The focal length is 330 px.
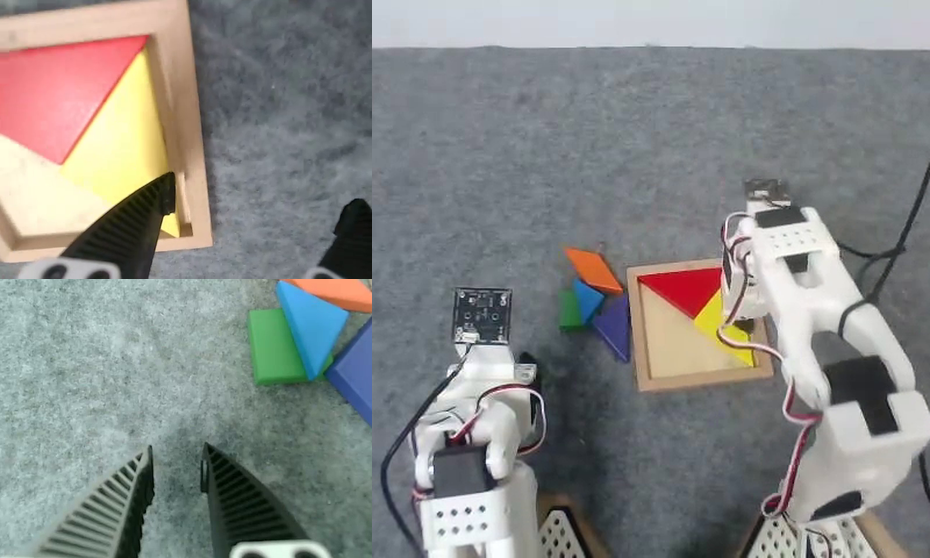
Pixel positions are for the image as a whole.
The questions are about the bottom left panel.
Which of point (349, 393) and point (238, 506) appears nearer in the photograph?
point (238, 506)

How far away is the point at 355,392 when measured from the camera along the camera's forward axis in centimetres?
13.9

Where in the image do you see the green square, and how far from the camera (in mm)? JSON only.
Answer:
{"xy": [274, 345], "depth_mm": 142}

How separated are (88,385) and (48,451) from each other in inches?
1.39

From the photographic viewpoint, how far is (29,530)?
5.59 inches

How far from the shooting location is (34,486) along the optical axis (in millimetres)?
146

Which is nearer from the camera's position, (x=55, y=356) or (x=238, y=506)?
(x=238, y=506)

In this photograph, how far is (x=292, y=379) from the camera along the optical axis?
13.9 centimetres

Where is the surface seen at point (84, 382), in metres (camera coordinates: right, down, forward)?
(-0.048, -0.017, 0.156)

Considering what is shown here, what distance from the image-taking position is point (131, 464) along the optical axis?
0.389 feet

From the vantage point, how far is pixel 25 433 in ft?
0.499

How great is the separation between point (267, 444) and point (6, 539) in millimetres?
120

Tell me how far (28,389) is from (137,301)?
0.224ft

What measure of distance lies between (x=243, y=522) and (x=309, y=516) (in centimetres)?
5.9

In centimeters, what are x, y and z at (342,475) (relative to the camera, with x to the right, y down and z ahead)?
(6.6, 2.4, 13.7)

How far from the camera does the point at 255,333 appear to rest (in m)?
0.144

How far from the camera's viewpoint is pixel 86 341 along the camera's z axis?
0.527 ft

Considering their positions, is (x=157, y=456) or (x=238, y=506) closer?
(x=238, y=506)
